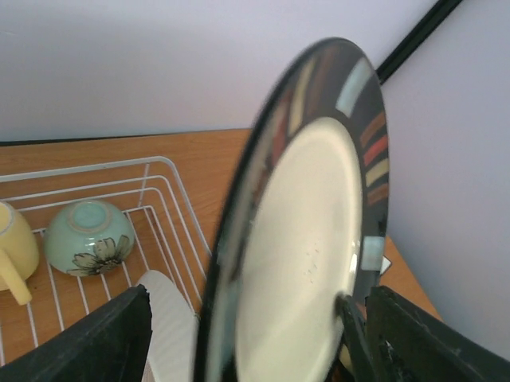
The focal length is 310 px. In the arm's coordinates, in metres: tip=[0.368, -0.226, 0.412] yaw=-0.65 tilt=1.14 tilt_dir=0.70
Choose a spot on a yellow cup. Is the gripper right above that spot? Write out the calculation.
Yellow cup: pixel (18, 244)
Spot straight below the gripper: below the image
Error right in the image ≈ -0.151 m
Error up in the image ≈ 0.133 m
Image right, in the arm's axes = (cos(yaw), sin(yaw)) = (cos(-0.65), sin(-0.65)) = (0.796, -0.605)
Image up, in the arm's axes = (-sin(yaw), cos(yaw)) = (0.605, 0.796)
Move = error right * image right + error up * image up = -0.151 * (0.796, -0.605) + 0.133 * (0.605, 0.796) = (-0.040, 0.197) m
Target = tip + move = (0.368, -0.226) + (-0.040, 0.197) = (0.328, -0.029) m
Length of the move = sqrt((-0.040)^2 + 0.197^2) = 0.201 m
Lined up (within 0.02 m)? 0.201 >= 0.02, so no
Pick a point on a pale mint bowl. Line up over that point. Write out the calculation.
Pale mint bowl: pixel (89, 238)
Spot straight below the gripper: below the image
Error right in the image ≈ -0.087 m
Error up in the image ≈ 0.169 m
Image right, in the arm's axes = (cos(yaw), sin(yaw)) = (cos(-0.65), sin(-0.65)) = (0.796, -0.605)
Image up, in the arm's axes = (-sin(yaw), cos(yaw)) = (0.605, 0.796)
Move = error right * image right + error up * image up = -0.087 * (0.796, -0.605) + 0.169 * (0.605, 0.796) = (0.033, 0.187) m
Target = tip + move = (0.368, -0.226) + (0.033, 0.187) = (0.401, -0.039) m
Length of the move = sqrt(0.033^2 + 0.187^2) = 0.190 m
Lined up already (within 0.02 m)? 0.190 >= 0.02, so no
